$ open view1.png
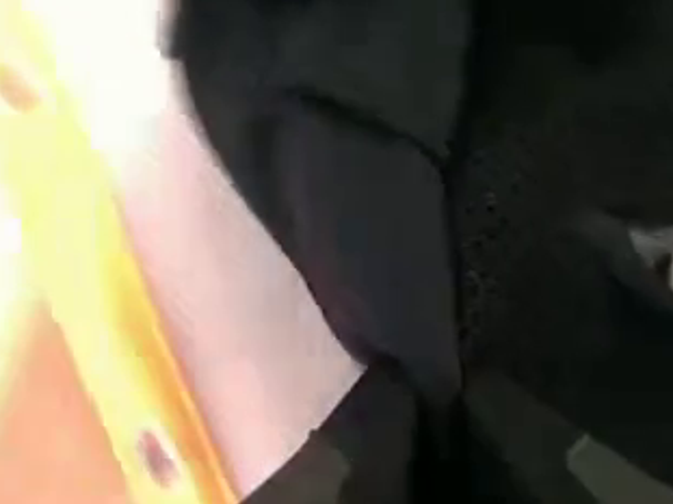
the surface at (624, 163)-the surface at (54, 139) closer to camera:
The surface at (624, 163)
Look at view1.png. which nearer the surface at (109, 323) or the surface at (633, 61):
The surface at (633, 61)
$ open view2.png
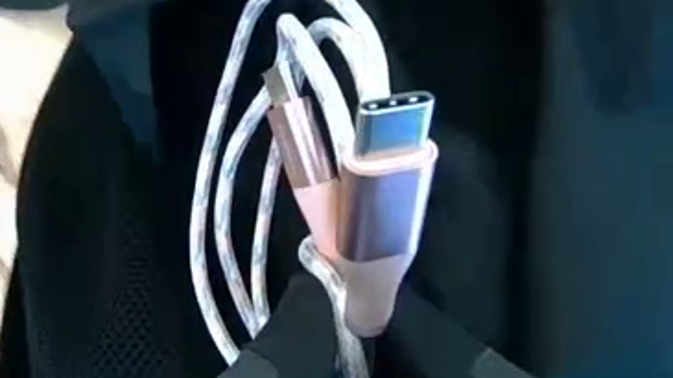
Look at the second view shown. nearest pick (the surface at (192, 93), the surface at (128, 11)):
The surface at (128, 11)
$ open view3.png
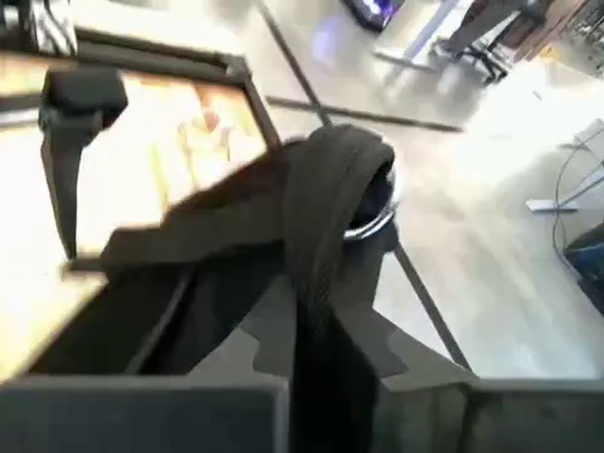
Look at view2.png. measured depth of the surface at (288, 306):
8.8 centimeters
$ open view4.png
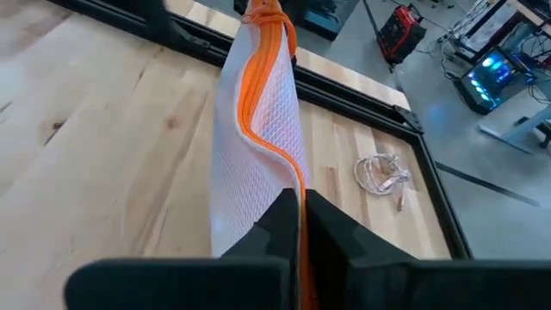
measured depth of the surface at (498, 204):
213.0 centimeters
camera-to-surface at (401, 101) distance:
66.5 centimeters
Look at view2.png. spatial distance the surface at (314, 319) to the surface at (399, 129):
2.8 centimeters
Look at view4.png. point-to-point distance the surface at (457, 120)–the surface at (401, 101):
260.9 centimeters
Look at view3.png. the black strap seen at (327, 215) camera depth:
9.3 centimeters
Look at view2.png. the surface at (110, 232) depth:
19.3 centimeters
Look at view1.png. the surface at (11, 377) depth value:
19.4 centimeters
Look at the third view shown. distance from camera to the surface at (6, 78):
48.3 centimeters
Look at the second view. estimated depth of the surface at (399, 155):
8.1 centimeters
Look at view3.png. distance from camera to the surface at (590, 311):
263.2 centimeters
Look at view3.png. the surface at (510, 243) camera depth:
264.4 centimeters
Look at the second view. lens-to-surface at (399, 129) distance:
7.9 centimeters
